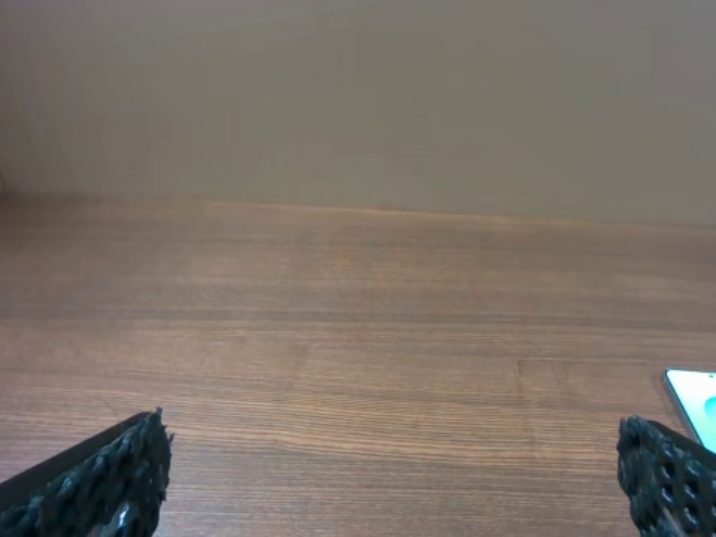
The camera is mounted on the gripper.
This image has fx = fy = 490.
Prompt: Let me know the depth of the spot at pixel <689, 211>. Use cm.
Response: 57.7

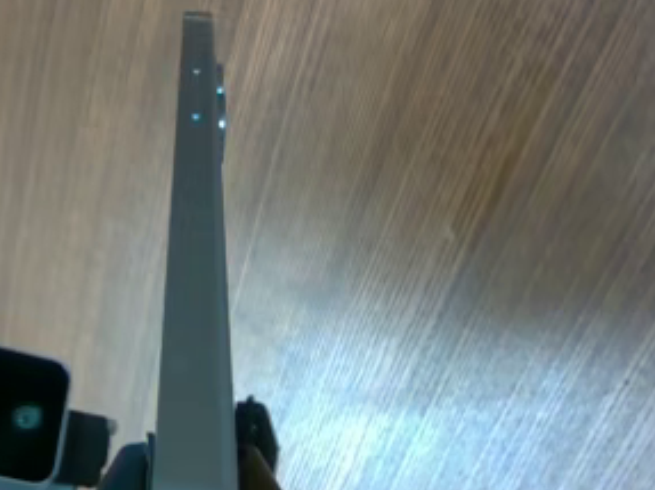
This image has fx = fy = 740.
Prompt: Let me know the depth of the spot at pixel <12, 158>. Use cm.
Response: 49.4

